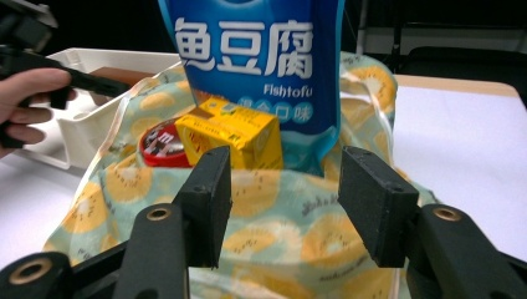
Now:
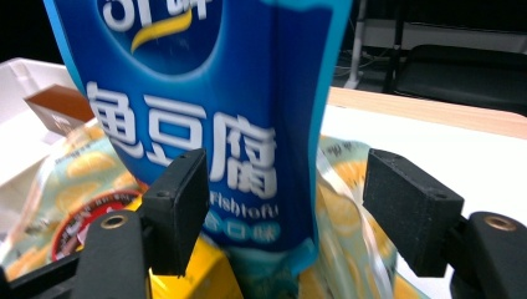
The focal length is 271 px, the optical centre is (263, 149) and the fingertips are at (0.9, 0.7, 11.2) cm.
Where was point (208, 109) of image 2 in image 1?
[266, 22]
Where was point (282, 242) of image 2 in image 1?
[313, 123]
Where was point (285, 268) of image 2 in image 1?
[313, 153]
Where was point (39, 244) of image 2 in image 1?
[117, 161]
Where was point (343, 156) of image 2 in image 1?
[354, 64]
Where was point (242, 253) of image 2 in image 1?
[285, 134]
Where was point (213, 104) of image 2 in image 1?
[270, 18]
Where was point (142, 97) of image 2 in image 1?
[217, 23]
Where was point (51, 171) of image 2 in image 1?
[127, 105]
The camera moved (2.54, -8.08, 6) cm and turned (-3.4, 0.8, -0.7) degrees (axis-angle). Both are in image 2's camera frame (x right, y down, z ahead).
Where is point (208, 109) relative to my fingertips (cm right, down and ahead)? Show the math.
Match in image 1: (266, 22)
Lens distortion: small
Without the rotation = (266, 22) rotated by (3.4, -0.8, 0.7) degrees = (264, 2)
Parallax in y = 2 - 109 = -107 px
Pixels from centre = 2 - 149 = -147 px
Depth = (focal length * move down - pixels from centre * move ahead) / parallax = (271 * (-8.08) - (-147) * 6) / (-107) = (-2189.68 - (-882)) / (-107) = -1307.68 / (-107) = 12.2 cm
Right of the camera = (x - centre x) * depth / focal length = (208 - 263) * 12.2 / 271 = -2.5 cm
Down from the camera = (y - centre y) * depth / focal length = (109 - 149) * 12.2 / 271 = -1.8 cm
From the fingertips = (right, down, depth) - fingertips = (-2.5, -1.8, 12.2) - (0.9, 0.7, 11.2) = (-3.4, -2.5, 1.0) cm
Between the fingers? no
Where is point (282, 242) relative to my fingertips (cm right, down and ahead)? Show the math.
Match in image 1: (313, 123)
Lens distortion: small
Without the rotation = (313, 123) rotated by (3.4, -0.8, 0.7) degrees = (310, 107)
Parallax in y = 107 - 242 = -135 px
Pixels from centre = 107 - 149 = -42 px
Depth = (focal length * move down - pixels from centre * move ahead) / parallax = (271 * (-8.08) - (-42) * 6) / (-135) = (-2189.68 - (-252)) / (-135) = -1937.68 / (-135) = 14.4 cm
Right of the camera = (x - centre x) * depth / focal length = (282 - 263) * 14.4 / 271 = 1.0 cm
Down from the camera = (y - centre y) * depth / focal length = (242 - 149) * 14.4 / 271 = 4.9 cm
From the fingertips = (right, down, depth) - fingertips = (1.0, 4.9, 14.4) - (0.9, 0.7, 11.2) = (0.1, 4.2, 3.2) cm
Between the fingers? no
